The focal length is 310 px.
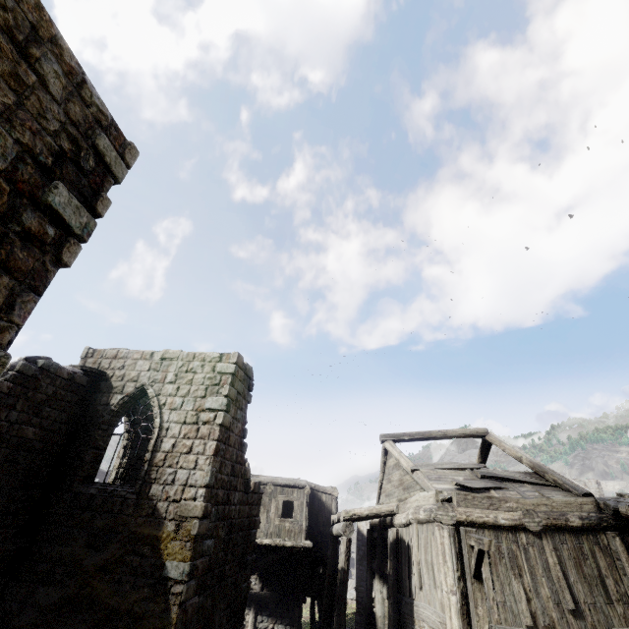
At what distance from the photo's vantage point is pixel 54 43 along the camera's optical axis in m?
3.73

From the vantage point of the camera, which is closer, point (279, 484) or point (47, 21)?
point (47, 21)

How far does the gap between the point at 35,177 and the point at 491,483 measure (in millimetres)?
13381

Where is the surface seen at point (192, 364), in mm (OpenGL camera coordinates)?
(-4228, -1715, -10867)

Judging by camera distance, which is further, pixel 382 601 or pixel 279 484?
pixel 279 484

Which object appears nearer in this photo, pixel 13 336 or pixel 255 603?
pixel 13 336

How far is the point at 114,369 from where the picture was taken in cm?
1116

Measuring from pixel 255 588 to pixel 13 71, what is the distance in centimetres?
2335

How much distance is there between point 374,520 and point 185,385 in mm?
12348

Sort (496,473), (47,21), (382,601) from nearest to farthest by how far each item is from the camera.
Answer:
(47,21) < (496,473) < (382,601)

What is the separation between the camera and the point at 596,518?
30.2 ft

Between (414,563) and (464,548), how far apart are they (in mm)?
4281

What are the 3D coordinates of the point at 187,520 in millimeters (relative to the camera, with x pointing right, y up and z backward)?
(-3418, -5529, -8445)

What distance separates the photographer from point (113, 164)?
4.61 m

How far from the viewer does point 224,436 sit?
9.91 meters

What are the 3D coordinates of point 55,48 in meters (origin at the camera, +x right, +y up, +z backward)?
(-3.08, 3.16, -3.74)

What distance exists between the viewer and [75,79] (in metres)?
4.01

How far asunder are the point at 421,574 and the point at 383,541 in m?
4.68

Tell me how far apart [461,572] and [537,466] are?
5.68 m

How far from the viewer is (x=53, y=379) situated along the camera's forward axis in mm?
9406

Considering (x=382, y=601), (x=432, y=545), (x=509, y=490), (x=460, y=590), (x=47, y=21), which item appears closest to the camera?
(x=47, y=21)

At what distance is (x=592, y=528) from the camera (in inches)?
359

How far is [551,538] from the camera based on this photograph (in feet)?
29.6
